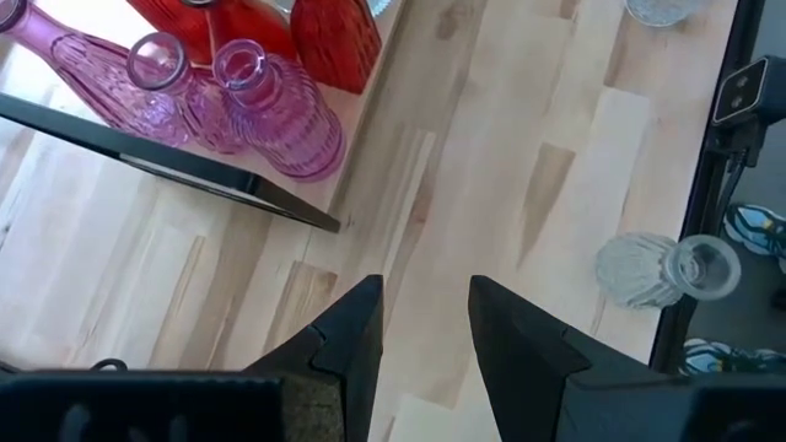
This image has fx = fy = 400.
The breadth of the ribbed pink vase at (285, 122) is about 5.5 centimeters.
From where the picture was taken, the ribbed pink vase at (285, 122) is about 24.3 centimeters away.
